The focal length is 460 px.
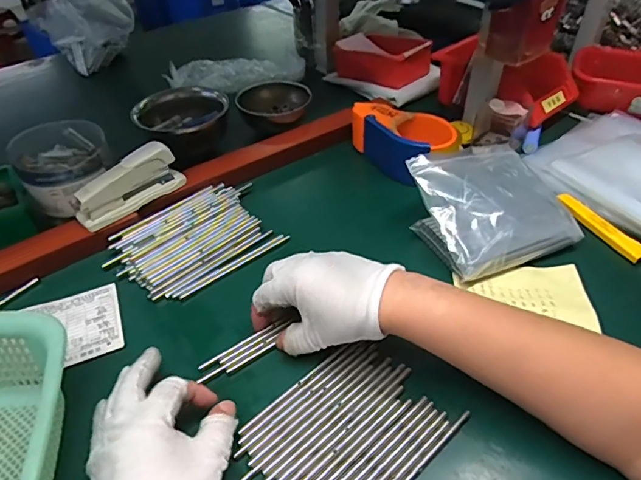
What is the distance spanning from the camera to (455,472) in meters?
0.326

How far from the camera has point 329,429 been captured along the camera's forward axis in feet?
1.143

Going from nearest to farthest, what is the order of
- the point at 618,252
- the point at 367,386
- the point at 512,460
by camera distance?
the point at 512,460, the point at 367,386, the point at 618,252

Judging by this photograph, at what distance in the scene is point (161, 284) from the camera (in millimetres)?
460

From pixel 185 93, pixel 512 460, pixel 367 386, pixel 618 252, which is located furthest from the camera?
pixel 185 93

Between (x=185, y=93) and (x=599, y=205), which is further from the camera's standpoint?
(x=185, y=93)

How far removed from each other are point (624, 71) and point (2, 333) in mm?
924

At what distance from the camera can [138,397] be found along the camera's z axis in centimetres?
33.0

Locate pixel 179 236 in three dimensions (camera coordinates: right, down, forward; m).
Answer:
(-0.154, -0.004, 0.502)

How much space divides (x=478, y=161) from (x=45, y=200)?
1.555 ft

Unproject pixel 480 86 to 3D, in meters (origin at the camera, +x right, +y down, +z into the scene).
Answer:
(0.218, -0.209, 0.628)

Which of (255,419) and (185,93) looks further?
(185,93)

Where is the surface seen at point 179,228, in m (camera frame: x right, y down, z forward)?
(-0.156, -0.013, 0.511)

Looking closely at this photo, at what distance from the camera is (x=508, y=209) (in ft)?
1.527

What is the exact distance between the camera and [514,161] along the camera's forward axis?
525 millimetres

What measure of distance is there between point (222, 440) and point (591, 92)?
27.18 inches

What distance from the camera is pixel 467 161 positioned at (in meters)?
0.497

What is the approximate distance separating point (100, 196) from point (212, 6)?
2486 millimetres

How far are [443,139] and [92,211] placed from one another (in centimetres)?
42.0

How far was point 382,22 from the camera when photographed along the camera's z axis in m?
0.851

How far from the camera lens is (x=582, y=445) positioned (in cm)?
31.6

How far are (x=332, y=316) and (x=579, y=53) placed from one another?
2.336 feet
